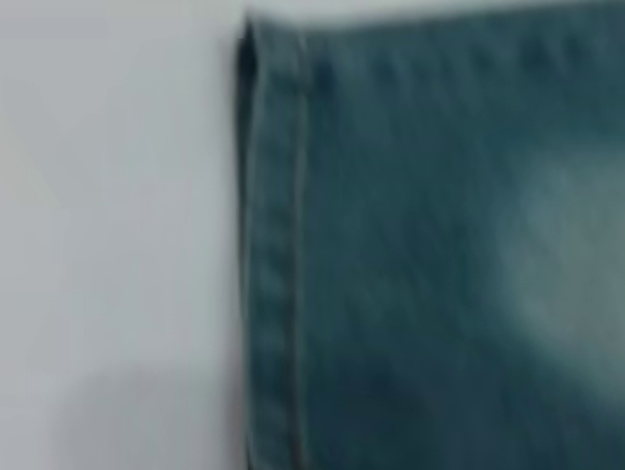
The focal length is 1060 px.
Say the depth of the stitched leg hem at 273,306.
approx. 0.325 m
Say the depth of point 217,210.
approx. 0.347 m
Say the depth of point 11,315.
approx. 0.318 m
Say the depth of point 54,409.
approx. 0.302 m
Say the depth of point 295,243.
approx. 0.336 m
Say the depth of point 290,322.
approx. 0.322 m
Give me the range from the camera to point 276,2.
approx. 0.397 m
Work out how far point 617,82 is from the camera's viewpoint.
approx. 0.378 m
